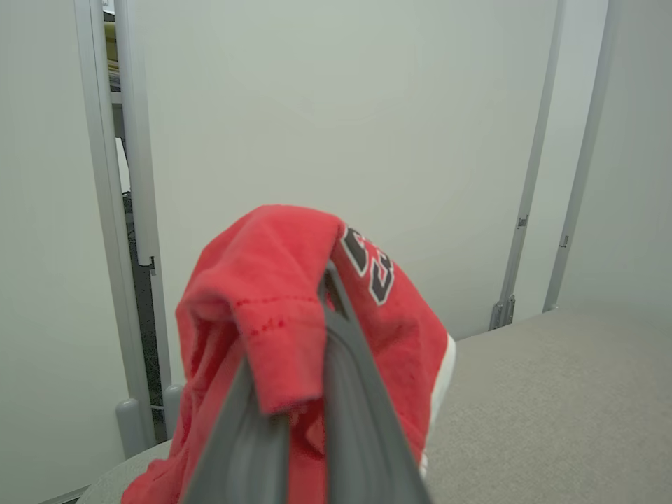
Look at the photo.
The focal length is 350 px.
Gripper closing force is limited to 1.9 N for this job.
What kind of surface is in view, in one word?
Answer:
Table
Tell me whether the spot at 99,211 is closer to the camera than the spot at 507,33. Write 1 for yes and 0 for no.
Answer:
1
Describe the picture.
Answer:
A grey gripper holds a bunched red garment with dark, white-edged lettering above a pale grey surface, with white partition panels behind.
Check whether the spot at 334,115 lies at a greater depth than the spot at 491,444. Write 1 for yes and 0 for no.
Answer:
1
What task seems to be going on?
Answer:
A gripper is picking up or handling a piece of clothing.
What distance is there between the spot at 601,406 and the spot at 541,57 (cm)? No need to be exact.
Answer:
80
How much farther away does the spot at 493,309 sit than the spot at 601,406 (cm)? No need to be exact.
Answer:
65
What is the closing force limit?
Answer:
1.9 N
